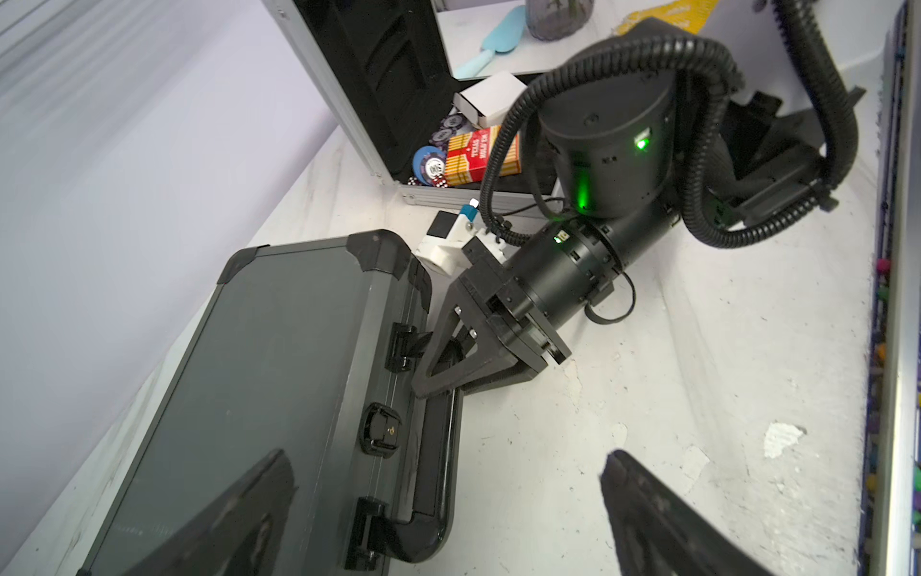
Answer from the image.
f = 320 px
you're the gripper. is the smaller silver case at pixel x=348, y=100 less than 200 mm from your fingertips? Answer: No.
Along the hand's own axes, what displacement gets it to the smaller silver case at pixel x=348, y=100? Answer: Left: 107 mm, up: 96 mm and forward: 310 mm.
